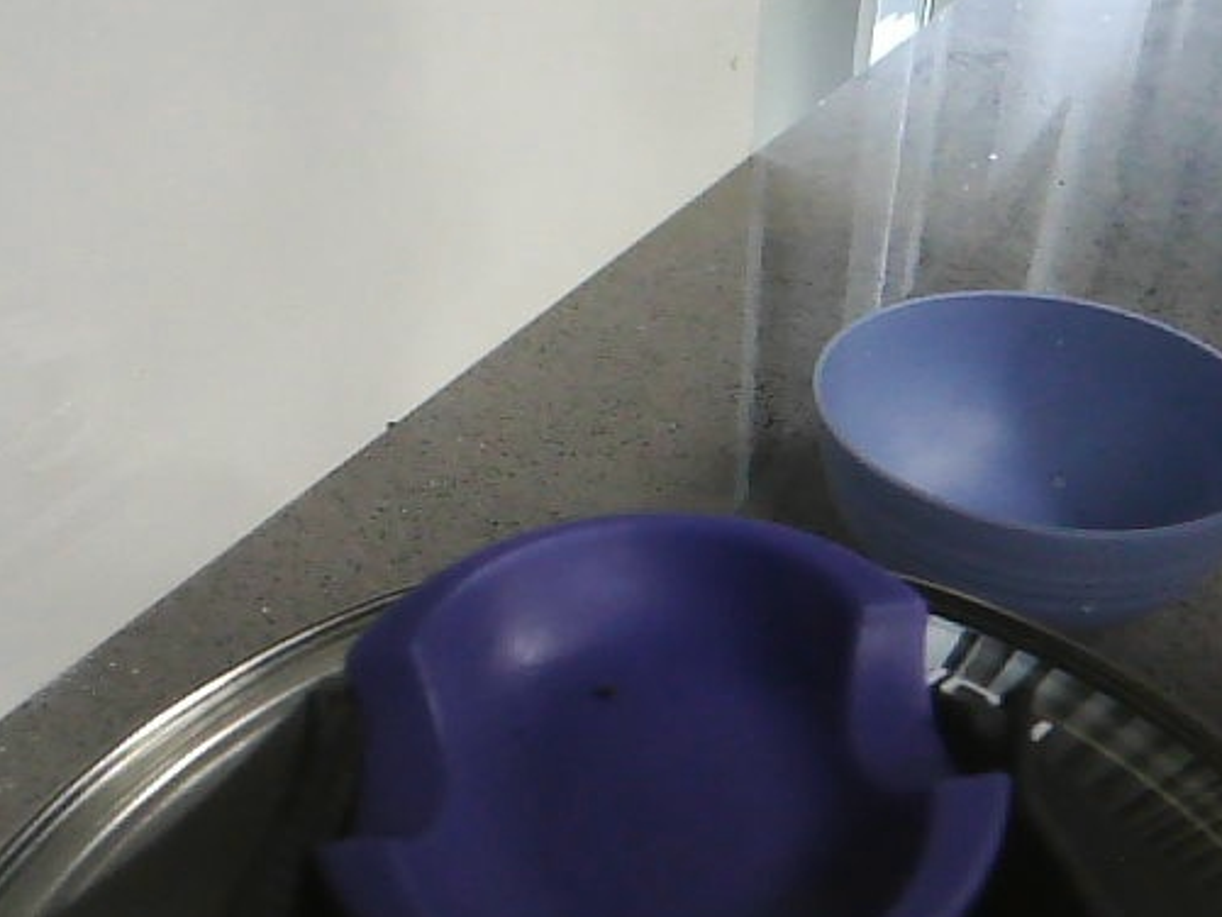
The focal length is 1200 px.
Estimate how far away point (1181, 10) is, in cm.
100.8
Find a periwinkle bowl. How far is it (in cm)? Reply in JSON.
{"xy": [669, 823], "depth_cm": 11.0}
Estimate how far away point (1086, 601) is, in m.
0.360
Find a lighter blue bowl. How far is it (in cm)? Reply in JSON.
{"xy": [1054, 457], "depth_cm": 45.8}
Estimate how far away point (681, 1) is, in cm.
60.8
